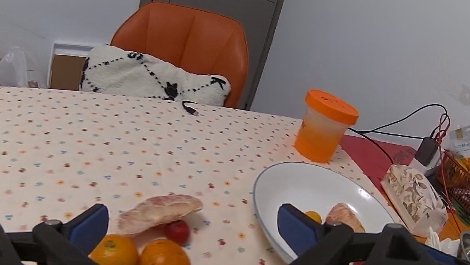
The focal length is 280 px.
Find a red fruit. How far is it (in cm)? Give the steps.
Pixel: (177, 231)
Edge pixels: (166, 224), (189, 237)
Apparent size = sqrt((189 - 166)**2 + (237 - 224)**2) = 26 px
True size ~ 2.4 cm
Distance = focal length * true size / apparent size = 280 * 2.4 / 26 = 25.8 cm
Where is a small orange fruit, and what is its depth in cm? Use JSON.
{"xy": [164, 262], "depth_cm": 19.4}
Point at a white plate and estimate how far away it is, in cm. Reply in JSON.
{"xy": [310, 187], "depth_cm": 34.8}
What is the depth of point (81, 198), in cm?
26.8
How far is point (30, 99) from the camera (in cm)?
41.6
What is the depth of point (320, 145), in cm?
44.6
